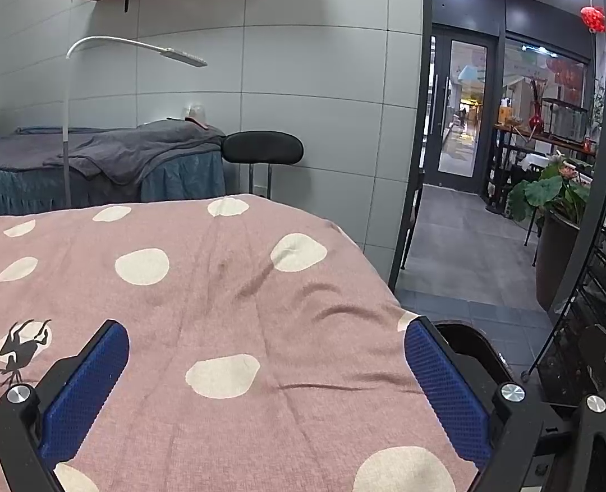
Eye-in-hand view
**The point at (24, 360) — depth?**
The point at (24, 360) sits about 212 mm away.

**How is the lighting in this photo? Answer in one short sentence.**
The room is evenly lit and easy to see, with a brighter area beyond the glass door.

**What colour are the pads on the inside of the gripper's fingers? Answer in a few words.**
Dark blue

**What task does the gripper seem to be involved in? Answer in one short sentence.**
It seems to be working over a bed, perhaps to straighten or handle its cover.

